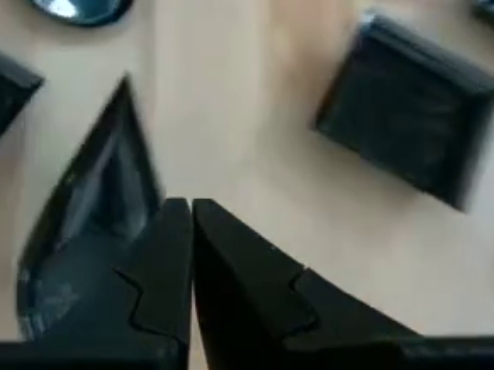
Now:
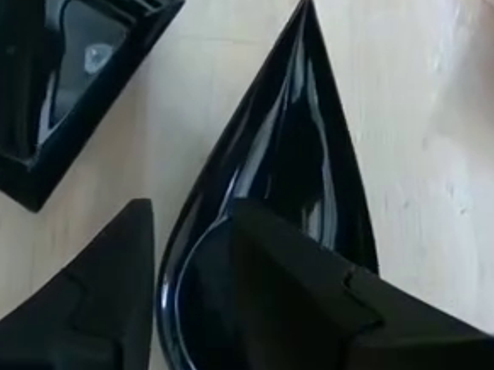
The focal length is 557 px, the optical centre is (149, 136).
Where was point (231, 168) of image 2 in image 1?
[72, 196]
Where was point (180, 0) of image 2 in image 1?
[42, 80]
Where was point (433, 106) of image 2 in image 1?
[243, 149]
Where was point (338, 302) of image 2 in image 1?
on the gripper
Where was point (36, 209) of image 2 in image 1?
out of view
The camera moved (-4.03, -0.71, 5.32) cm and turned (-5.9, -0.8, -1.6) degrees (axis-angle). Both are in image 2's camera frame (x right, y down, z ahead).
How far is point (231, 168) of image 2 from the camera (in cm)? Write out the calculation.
Same point in image 1: (72, 196)
Lens distortion: small
Corrected for the turn = (72, 196) rotated by (5.9, 0.8, 1.6) degrees = (79, 136)
Disparity in x = 79 - 231 = -152 px
Pixels from centre = 79 - 149 = -70 px
Depth = (focal length * move right - pixels from centre * move ahead) / disparity = (557 * (-4.03) - (-70) * 5.32) / (-152) = (-2244.71 - (-372.4)) / (-152) = -1872.31 / (-152) = 12.3 cm
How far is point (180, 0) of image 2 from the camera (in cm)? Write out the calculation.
Same point in image 1: (42, 80)
Lens distortion: small
Corrected for the turn = (42, 80) rotated by (5.9, 0.8, 1.6) degrees = (51, 19)
Disparity in x = 51 - 180 = -129 px
Pixels from centre = 51 - 149 = -98 px
Depth = (focal length * move right - pixels from centre * move ahead) / disparity = (557 * (-4.03) - (-98) * 5.32) / (-129) = (-2244.71 - (-521.36)) / (-129) = -1723.35 / (-129) = 13.4 cm
